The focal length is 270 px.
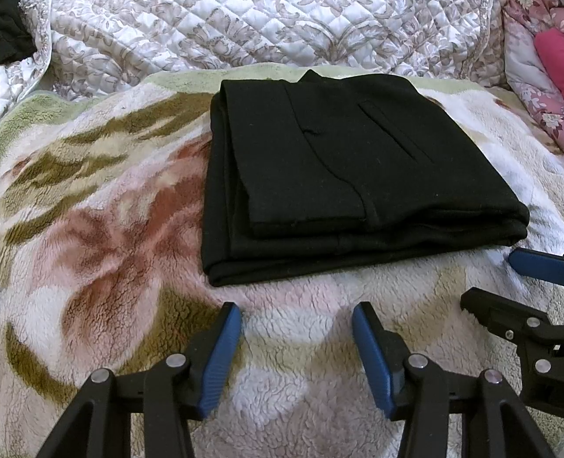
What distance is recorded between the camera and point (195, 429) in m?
0.084

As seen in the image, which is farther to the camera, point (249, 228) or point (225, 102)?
point (225, 102)

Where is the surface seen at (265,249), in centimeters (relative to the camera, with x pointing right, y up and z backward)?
(-0.7, -0.9, -11.3)

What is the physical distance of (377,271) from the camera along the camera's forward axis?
0.130 meters

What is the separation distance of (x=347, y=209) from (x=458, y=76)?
1.637 feet

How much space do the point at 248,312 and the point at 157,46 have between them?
38.9 cm

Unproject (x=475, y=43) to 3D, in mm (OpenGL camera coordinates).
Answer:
(347, 346, -305)

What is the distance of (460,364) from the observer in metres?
0.095

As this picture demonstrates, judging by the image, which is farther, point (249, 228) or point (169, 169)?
point (169, 169)

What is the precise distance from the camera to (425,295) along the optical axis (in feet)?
0.396

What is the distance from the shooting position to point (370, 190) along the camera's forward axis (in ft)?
0.412

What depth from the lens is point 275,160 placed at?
139 millimetres

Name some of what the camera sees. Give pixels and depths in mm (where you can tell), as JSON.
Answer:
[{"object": "fleece blanket", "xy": [93, 217], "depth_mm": 169}, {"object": "pants", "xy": [356, 169], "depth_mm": 142}, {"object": "quilted bedspread", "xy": [255, 3]}]

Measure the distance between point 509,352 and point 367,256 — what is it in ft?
0.328

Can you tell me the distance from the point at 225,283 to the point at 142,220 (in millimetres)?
86

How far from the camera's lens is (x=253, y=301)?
121mm

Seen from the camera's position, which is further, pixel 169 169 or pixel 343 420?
pixel 169 169

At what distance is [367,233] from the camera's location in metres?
0.118
